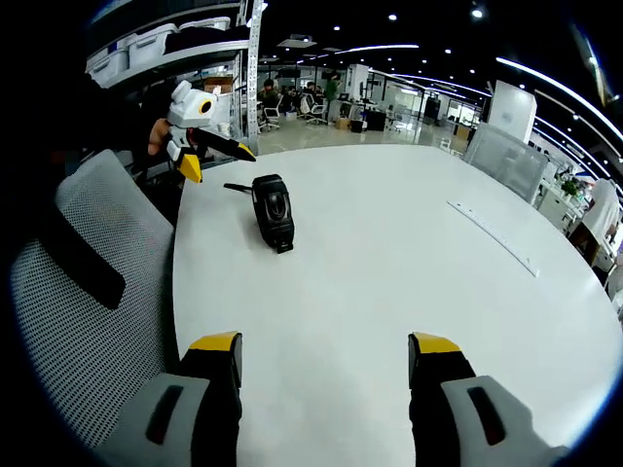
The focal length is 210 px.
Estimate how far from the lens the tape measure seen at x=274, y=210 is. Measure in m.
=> approx. 0.267 m
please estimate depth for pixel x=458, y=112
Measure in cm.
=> approx. 414.9 cm
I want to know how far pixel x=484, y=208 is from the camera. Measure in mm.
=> approx. 448 mm
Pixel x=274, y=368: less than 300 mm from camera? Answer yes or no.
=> yes
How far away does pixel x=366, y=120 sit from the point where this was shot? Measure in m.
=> approx. 4.216 m
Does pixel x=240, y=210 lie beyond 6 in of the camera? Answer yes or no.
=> yes
